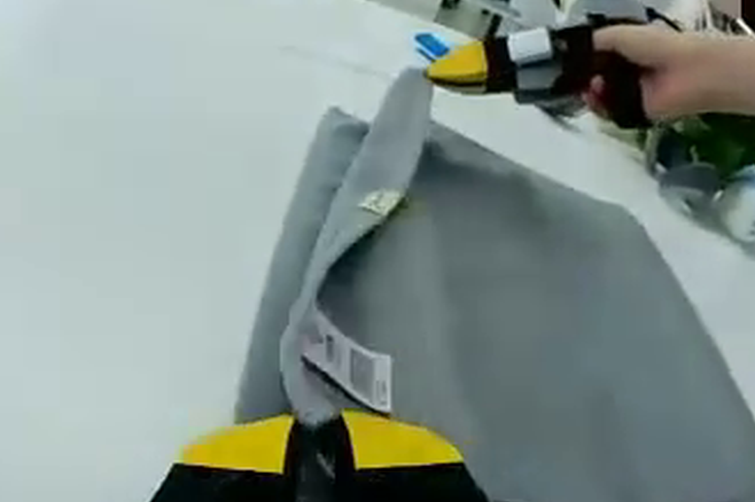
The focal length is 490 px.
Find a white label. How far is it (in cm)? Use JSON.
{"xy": [361, 370], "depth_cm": 18.7}
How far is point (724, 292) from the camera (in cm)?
42.0
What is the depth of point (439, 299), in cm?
24.6
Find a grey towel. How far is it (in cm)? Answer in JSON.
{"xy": [528, 324], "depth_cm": 25.1}
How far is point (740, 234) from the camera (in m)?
0.625
